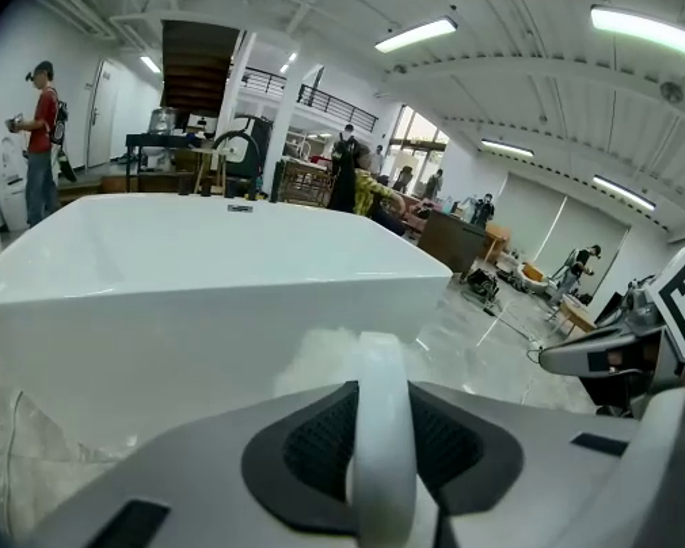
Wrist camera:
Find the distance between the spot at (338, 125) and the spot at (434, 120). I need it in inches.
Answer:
191.9 in
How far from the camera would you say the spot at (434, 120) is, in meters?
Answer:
3.570 m
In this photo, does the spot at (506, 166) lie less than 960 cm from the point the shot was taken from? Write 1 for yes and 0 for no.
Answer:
1
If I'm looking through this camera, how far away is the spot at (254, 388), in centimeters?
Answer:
48.3 cm
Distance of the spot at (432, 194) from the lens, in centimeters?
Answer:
460.9 cm
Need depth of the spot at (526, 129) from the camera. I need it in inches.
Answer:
89.2 in
